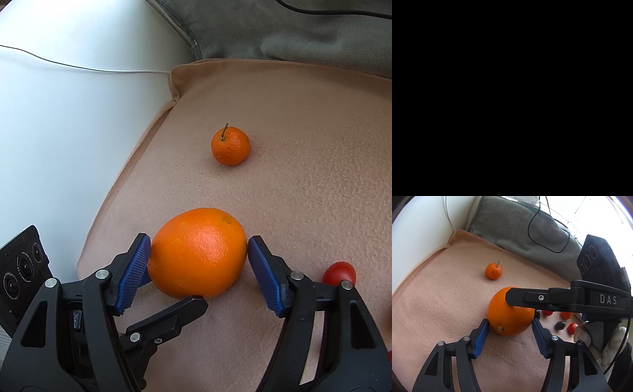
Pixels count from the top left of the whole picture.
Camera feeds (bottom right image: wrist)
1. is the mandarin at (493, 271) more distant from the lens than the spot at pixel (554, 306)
Yes.
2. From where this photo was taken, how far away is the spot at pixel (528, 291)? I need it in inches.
3.4 inches.
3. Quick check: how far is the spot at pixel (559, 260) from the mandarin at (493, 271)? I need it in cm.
25.4 centimeters.
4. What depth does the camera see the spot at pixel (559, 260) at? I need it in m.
0.291 meters.
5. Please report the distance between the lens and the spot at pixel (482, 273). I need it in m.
0.193 meters.
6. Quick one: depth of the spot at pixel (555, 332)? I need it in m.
0.173 meters.
